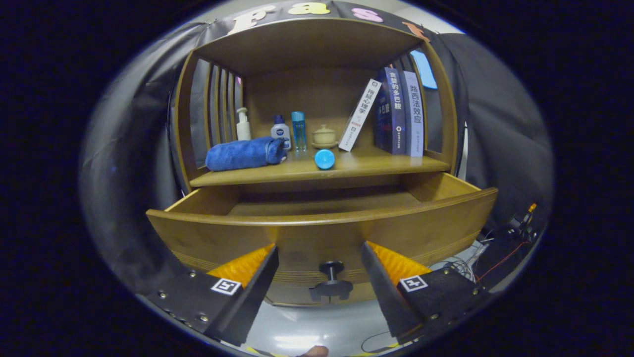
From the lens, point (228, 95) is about 38.1 cm away.
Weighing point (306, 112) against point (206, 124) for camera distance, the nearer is point (206, 124).
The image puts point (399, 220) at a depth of 13.0 cm.
